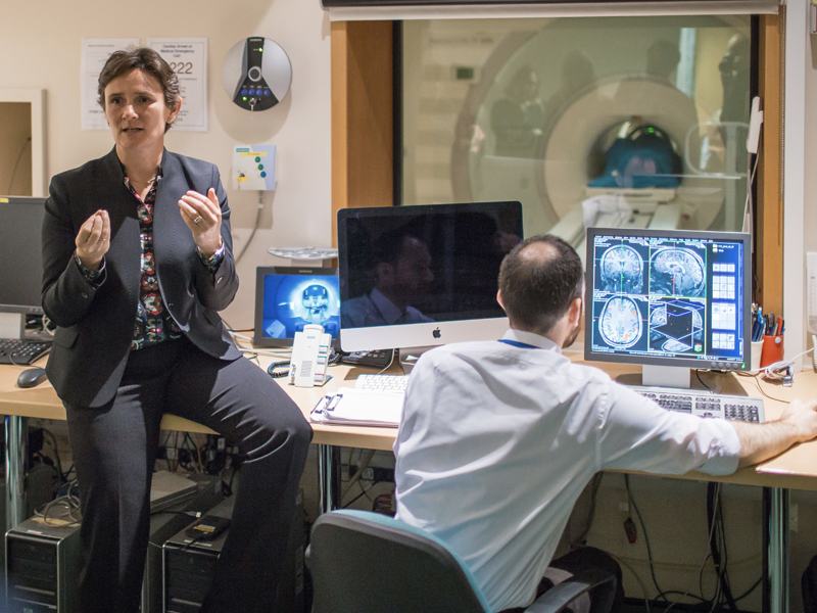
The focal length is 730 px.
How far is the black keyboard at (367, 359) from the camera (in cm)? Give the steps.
Opposite edges: (340, 360), (393, 358)
True size across the line of sight ≈ 15.7 cm
Size in pixels = √((393 - 340)² + (360 - 358)²) = 53 px
Distance from the camera = focal length · true size / size in pixels = 730 · 15.7 / 53 = 216.2 cm
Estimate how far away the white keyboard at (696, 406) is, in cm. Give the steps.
Opposite edges: (626, 386), (762, 400)
True size across the line of sight ≈ 31.3 cm
Size in pixels = √((762 - 626)² + (400 - 386)²) = 137 px
Distance from the camera = focal length · true size / size in pixels = 730 · 31.3 / 137 = 166.8 cm
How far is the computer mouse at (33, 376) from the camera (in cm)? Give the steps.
Opposite edges: (16, 382), (46, 375)
True size across the line of sight ≈ 8.2 cm
Size in pixels = √((46 - 16)² + (382 - 375)²) = 31 px
Distance from the camera = focal length · true size / size in pixels = 730 · 8.2 / 31 = 193.1 cm
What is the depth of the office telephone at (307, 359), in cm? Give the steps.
Opposite edges: (314, 324), (306, 387)
True size across the line of sight ≈ 17.3 cm
Size in pixels = √((314 - 306)² + (387 - 324)²) = 64 px
Distance from the camera = focal length · true size / size in pixels = 730 · 17.3 / 64 = 197.3 cm
